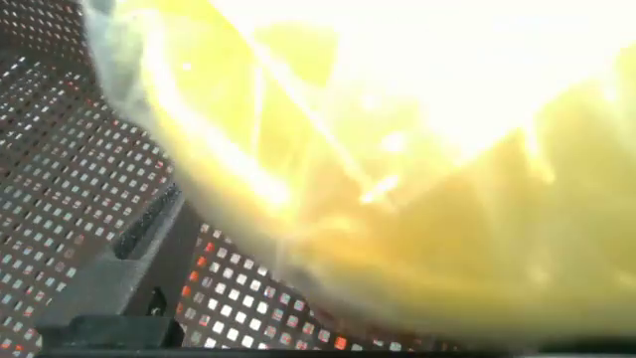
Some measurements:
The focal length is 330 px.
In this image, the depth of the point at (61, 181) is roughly twenty-nine centimetres.
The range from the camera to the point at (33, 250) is twenty-six centimetres.
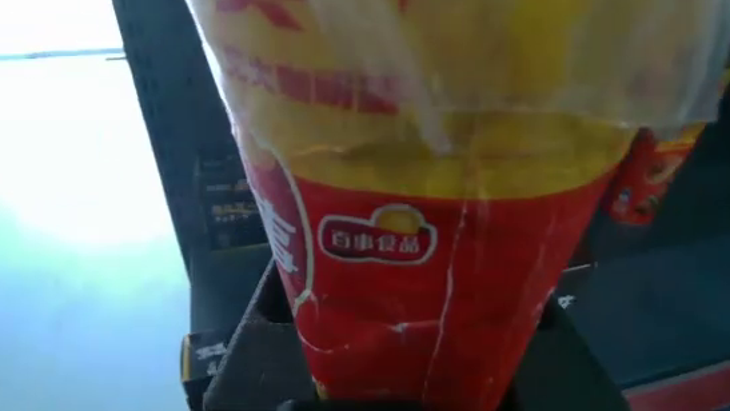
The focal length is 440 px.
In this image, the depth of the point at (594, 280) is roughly fifty centimetres.
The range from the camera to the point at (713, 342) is forty-four centimetres.
